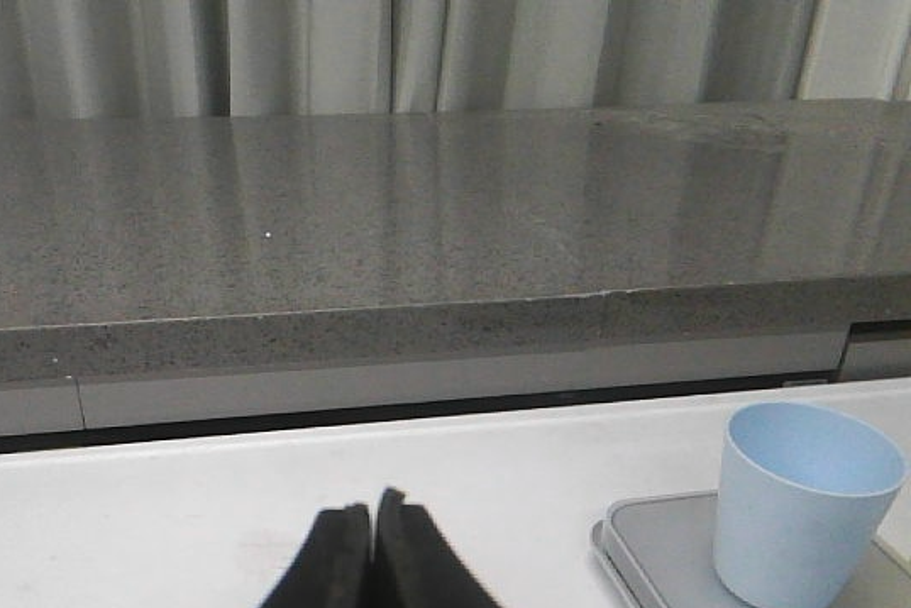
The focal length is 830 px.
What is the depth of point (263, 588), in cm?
46.6
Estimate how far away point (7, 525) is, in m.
0.51
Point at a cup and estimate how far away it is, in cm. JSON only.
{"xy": [818, 515], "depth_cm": 35.3}
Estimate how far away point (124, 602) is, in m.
0.46
